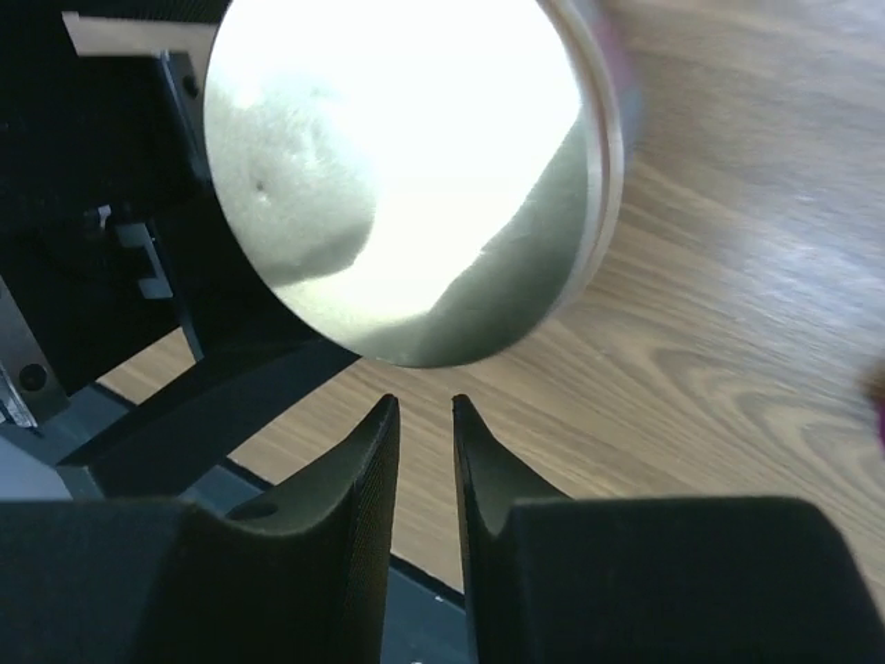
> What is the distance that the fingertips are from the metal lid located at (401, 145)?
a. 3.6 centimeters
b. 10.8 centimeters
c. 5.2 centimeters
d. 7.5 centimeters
d.
